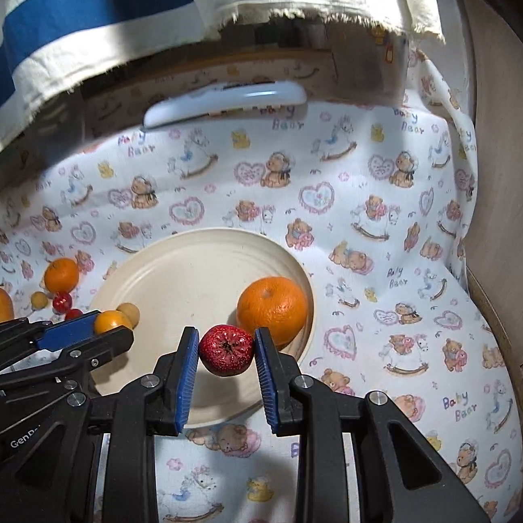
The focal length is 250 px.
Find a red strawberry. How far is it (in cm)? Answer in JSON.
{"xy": [226, 350], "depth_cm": 11.5}
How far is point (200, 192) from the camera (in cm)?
23.5
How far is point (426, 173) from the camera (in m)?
0.18
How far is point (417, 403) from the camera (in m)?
0.12
